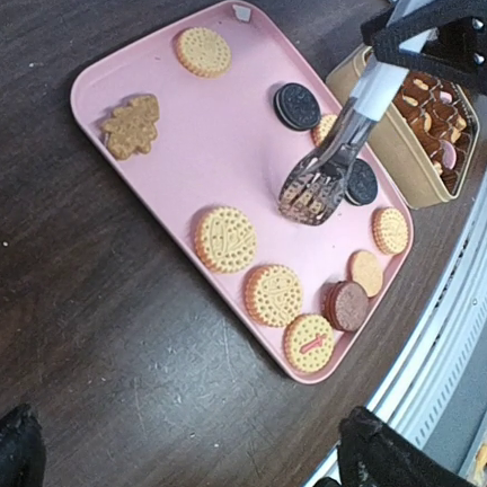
Input: the pink tray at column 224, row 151 relative to the jaws, all three axes please
I need it in m. Reply in plain English.
Output: To get to the pink tray: 0.025 meters right, 0.026 meters up and 0.231 meters forward.
